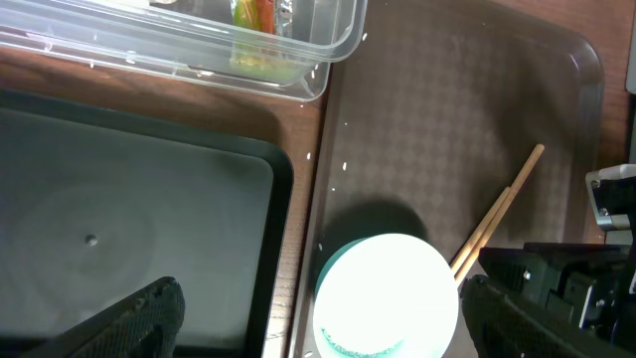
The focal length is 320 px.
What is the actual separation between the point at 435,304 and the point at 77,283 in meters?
0.28

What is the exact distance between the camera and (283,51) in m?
0.17

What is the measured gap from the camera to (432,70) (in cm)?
30.6

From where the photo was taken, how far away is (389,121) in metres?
0.29

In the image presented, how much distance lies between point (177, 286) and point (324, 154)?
0.20m

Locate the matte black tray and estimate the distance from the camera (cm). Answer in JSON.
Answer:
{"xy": [129, 199], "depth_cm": 24.1}

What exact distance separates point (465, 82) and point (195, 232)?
0.932 feet

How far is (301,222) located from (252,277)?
6.0 centimetres

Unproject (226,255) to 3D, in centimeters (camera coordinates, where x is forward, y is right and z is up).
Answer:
(25.9, -7.6, -6.1)

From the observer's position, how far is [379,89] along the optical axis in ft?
0.96

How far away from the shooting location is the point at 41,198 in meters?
0.23

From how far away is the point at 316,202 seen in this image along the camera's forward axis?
0.28m

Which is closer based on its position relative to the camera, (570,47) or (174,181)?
(174,181)

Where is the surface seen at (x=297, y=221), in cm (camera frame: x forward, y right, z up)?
(27.5, -2.0, -3.5)

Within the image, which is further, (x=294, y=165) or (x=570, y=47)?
(x=570, y=47)

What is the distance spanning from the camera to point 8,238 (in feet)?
0.73

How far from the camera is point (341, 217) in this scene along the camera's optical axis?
0.28 m

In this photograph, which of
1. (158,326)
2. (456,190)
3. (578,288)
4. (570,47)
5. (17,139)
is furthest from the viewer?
(570,47)
